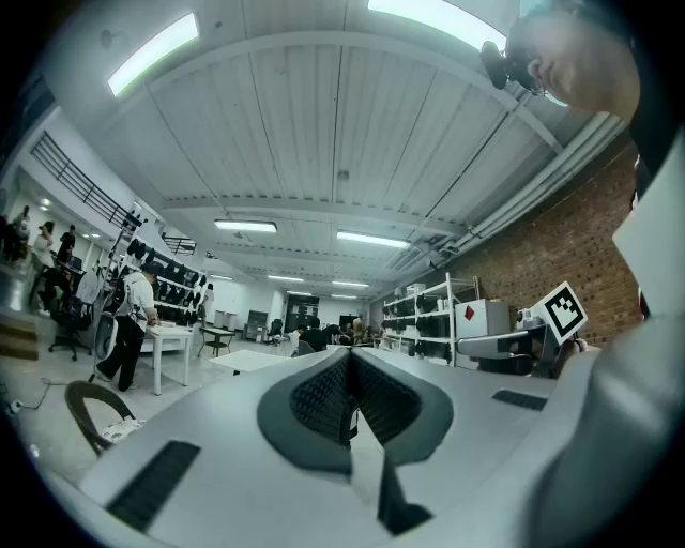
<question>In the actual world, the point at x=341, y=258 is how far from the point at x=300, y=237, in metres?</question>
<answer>roughly 1.25 m</answer>
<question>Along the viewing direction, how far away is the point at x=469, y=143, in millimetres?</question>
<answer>Looks like 1165 mm.</answer>
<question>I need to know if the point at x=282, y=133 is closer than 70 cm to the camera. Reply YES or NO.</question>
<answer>NO</answer>
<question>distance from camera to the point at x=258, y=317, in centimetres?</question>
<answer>I'd say 475 cm.</answer>
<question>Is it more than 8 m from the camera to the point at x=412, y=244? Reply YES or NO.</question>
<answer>NO</answer>
